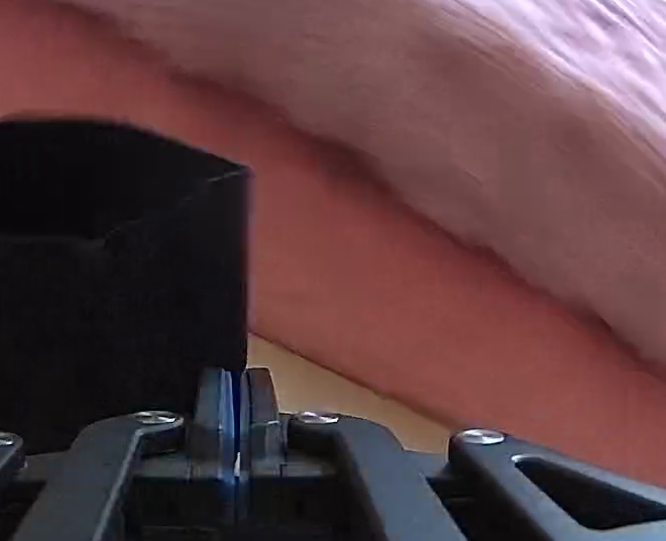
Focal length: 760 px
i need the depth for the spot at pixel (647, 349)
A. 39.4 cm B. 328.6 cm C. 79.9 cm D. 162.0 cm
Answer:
A
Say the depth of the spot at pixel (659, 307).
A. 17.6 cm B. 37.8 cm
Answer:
B
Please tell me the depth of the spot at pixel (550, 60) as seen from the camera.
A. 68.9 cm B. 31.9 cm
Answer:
B
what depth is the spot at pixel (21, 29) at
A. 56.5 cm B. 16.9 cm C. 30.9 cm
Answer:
C
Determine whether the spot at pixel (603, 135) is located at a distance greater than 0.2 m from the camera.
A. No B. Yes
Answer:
B
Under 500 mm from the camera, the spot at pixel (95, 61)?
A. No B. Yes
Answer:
B
